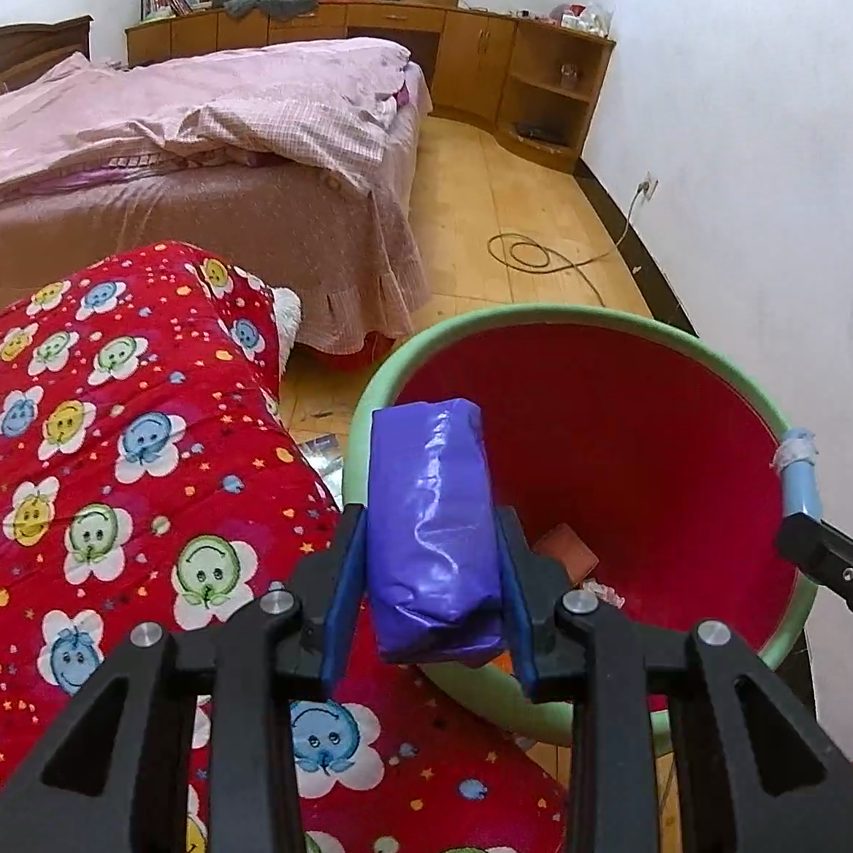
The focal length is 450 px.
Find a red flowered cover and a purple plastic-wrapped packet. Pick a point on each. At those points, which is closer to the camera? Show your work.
Red flowered cover: at (104, 455), depth ≈ 16.6 cm
Purple plastic-wrapped packet: at (432, 553), depth ≈ 9.9 cm
Comparison: 9.9 < 16.6
Answer: purple plastic-wrapped packet
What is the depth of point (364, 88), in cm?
87.6
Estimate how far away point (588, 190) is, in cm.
189.2
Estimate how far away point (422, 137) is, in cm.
217.2
